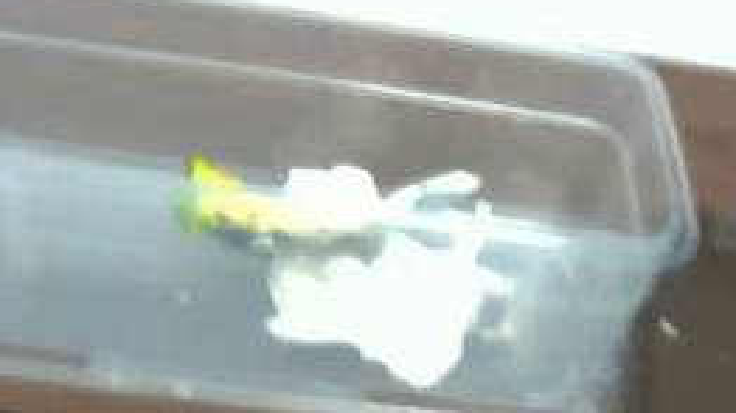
**Checking: how far is the yellow-green wrapper at pixel column 226, row 198 from my camera right now?
[a] 64.4 centimeters
[b] 30.4 centimeters
[c] 14.3 centimeters**
b

**Which of these is closer to the viewer: the crumpled paper scraps at pixel column 375, row 302 or the spot at pixel column 568, row 37?
[a] the crumpled paper scraps at pixel column 375, row 302
[b] the spot at pixel column 568, row 37**
a

**how far past the spot at pixel column 521, row 349 is the spot at pixel column 481, row 49, depth-wise
[a] 6.3 centimeters
[b] 1.4 centimeters
[c] 3.9 centimeters
[d] 2.4 centimeters**
a

**From where this photo was taken, how far away is the spot at pixel column 375, row 355?
[a] 71.9 centimeters
[b] 35.0 centimeters
[c] 304.0 centimeters
[d] 147.9 centimeters**
b

**Distance of the crumpled paper scraps at pixel column 375, row 302 relative to the yellow-green wrapper at pixel column 226, row 198?
[a] 32.4 centimeters
[b] 14.9 centimeters
[c] 6.8 centimeters**
c

**What depth would a depth sensor at the camera report for the spot at pixel column 720, row 23?
[a] 28.3 centimeters
[b] 60.6 centimeters**
b

